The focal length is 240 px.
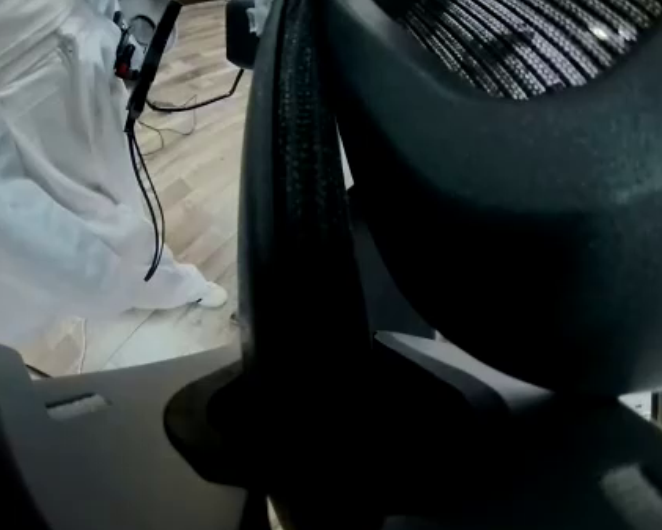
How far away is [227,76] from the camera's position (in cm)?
125.3

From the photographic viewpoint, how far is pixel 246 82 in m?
1.293

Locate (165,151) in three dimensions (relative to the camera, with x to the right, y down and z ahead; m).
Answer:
(-0.865, -0.548, 0.989)

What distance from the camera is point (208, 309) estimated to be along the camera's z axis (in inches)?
36.30

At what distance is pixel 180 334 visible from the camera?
33.73 inches

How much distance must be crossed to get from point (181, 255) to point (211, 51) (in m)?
1.654

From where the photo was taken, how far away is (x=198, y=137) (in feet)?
3.522

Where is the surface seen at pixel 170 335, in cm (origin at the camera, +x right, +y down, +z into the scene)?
(-62.4, 29.7, 84.1)

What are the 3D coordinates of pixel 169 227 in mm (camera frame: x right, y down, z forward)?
(-719, -143, 929)

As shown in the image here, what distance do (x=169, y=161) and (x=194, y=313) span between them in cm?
76.2

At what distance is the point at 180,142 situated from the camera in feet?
3.377

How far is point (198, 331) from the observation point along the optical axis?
887 millimetres

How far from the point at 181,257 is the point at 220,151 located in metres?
0.599

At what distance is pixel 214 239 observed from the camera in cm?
99.4

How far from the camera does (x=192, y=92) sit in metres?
1.126

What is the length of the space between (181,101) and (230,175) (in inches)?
25.83
